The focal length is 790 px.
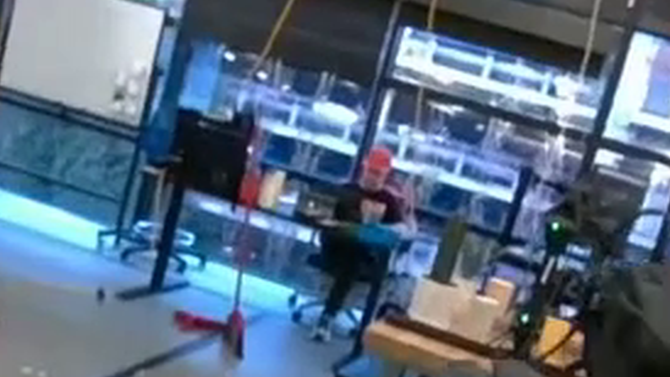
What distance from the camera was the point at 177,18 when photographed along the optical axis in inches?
209.90

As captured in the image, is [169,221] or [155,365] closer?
[155,365]

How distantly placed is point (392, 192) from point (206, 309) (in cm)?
131.4

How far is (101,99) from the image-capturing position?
5407mm

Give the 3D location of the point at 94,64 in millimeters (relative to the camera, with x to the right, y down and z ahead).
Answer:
(-1553, -789, 5428)

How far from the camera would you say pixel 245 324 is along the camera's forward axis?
4.627m

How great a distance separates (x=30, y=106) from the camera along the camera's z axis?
551.0cm

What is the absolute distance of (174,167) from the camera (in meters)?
4.759

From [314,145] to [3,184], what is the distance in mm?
2117

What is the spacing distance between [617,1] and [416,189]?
1.681m

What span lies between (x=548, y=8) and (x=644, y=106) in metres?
0.839

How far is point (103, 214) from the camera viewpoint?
5358 millimetres

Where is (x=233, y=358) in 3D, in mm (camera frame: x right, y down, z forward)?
(-526, 897, 4168)

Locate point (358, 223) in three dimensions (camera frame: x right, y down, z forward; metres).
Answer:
(0.143, 0.213, 4.639)

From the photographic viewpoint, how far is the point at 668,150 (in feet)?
15.386

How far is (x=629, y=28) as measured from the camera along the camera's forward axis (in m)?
4.755

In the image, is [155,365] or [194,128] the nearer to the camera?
[155,365]

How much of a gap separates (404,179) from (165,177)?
4.752 feet

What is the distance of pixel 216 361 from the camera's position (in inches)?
159.67

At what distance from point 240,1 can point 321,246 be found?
1.711 m
